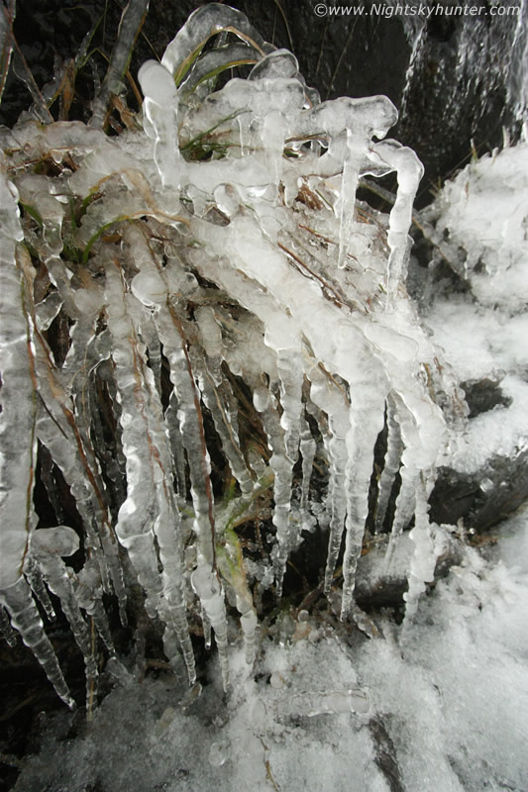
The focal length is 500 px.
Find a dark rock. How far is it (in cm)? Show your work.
Position in the image: (484, 395)
Edges: (466, 395), (507, 396)
Size in pixels = √((507 − 466)² + (396 − 395)²) = 41 px
Physical size ≈ 4.7 cm
Depth = focal length × physical size / size in pixels = 500 × 4.7 / 41 = 57.3 cm
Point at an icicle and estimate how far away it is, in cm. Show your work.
Position in the image: (147, 462)
Edges: (131, 229), (190, 680)
Size in pixels = √((190 − 131)² + (680 − 229)²) = 455 px
Physical size ≈ 27.3 cm
Depth = focal length × physical size / size in pixels = 500 × 27.3 / 455 = 30.0 cm
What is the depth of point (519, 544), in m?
0.525
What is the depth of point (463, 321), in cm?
65.7
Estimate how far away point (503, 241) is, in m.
0.659
